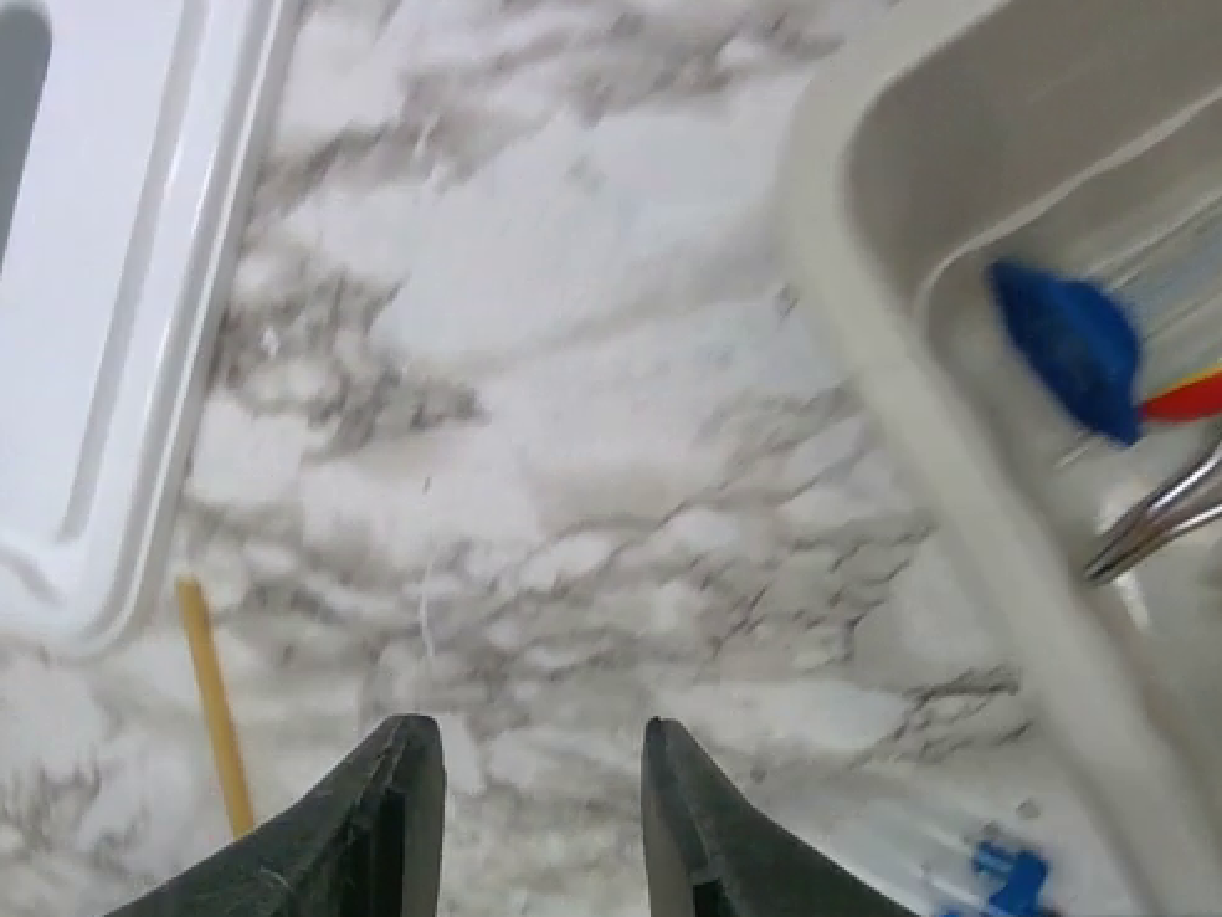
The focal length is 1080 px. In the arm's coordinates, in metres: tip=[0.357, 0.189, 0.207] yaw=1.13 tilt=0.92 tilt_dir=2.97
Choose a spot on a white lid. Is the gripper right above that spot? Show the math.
White lid: pixel (3, 259)
Spot straight below the gripper: (773, 663)
Gap right in the picture ≈ -0.287 m
Gap up in the picture ≈ 0.153 m
Picture right, in the arm's axes = (cos(yaw), sin(yaw)) = (cos(1.13), sin(1.13)) = (0.427, 0.904)
Picture up, in the arm's axes = (-sin(yaw), cos(yaw)) = (-0.904, 0.427)
Move = gap right * picture right + gap up * picture up = -0.287 * (0.427, 0.904) + 0.153 * (-0.904, 0.427) = (-0.261, -0.194) m
Goal = tip + move = (0.357, 0.189) + (-0.261, -0.194) = (0.096, -0.005) m
Length of the move = sqrt((-0.261)^2 + (-0.194)^2) = 0.325 m
Lined up (within 0.02 m)? 0.325 >= 0.02, so no
